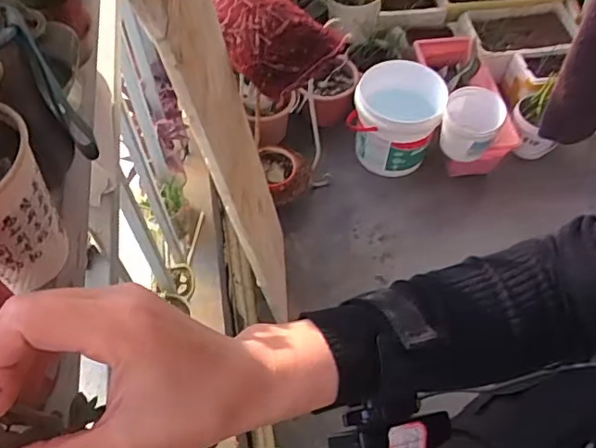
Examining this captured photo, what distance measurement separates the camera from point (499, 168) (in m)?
1.75

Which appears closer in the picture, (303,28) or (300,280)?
(303,28)

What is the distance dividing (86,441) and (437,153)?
165.1cm

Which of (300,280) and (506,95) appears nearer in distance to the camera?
(300,280)

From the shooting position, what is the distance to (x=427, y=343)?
0.28m

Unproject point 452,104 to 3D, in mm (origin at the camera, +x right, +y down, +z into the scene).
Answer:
(427, -332, 1498)

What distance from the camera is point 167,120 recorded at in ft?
3.65

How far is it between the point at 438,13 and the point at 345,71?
19.76 inches

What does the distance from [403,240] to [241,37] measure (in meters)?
0.80

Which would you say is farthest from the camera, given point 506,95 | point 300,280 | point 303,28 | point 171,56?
point 506,95

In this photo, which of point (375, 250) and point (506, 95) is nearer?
point (375, 250)

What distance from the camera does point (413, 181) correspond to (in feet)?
5.64

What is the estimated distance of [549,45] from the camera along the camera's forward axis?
6.271ft

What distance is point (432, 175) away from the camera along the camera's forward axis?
173.1cm

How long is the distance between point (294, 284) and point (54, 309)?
1249mm

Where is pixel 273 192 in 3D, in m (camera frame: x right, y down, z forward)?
(-0.070, -0.091, 1.542)

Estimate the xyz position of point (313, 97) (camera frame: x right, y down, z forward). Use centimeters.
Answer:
(4.8, -39.9, 170.9)

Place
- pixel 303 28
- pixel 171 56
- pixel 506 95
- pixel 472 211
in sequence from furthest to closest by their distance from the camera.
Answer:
1. pixel 506 95
2. pixel 472 211
3. pixel 303 28
4. pixel 171 56

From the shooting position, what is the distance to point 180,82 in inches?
27.42

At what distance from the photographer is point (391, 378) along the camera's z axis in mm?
290

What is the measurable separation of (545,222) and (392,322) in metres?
1.57

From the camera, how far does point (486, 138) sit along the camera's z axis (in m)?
1.45

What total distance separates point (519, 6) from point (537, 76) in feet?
1.39
